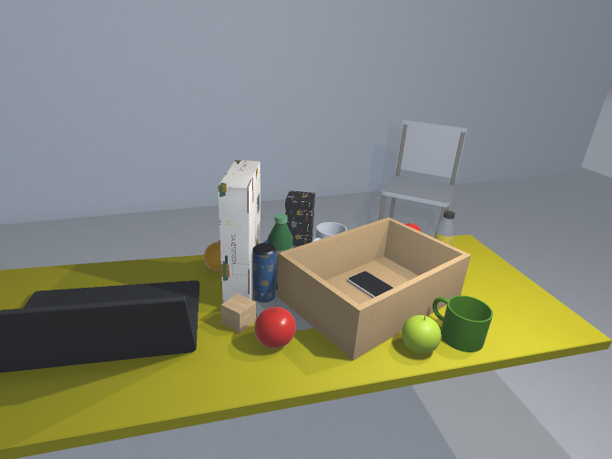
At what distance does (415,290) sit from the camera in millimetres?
849

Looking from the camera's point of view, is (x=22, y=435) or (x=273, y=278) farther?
(x=273, y=278)

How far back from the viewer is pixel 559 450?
1472 mm

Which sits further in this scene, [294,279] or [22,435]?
[294,279]

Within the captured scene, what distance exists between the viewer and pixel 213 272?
1.06 metres

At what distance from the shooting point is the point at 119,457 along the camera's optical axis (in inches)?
54.50

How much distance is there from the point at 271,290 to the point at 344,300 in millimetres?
229

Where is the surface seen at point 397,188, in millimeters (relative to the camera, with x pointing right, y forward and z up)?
(597, 2622, 263)

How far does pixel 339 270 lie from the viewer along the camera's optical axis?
3.489ft

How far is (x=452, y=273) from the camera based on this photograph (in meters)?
0.93

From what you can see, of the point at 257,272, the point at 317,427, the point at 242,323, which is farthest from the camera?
the point at 317,427

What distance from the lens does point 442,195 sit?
255.8 cm

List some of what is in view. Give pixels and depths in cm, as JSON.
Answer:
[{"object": "laptop", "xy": [71, 328], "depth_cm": 63.1}, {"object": "mug", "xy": [461, 328], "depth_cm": 81.4}, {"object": "block", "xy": [239, 312], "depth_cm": 83.1}, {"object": "box", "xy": [300, 216], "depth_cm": 106.0}]

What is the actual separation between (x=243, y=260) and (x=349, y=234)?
300mm

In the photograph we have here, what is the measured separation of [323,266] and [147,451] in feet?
3.20

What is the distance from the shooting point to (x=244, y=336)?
84.3 cm

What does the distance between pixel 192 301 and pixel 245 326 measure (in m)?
0.15

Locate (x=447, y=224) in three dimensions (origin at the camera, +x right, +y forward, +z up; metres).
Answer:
(0.393, 1.112, 0.013)
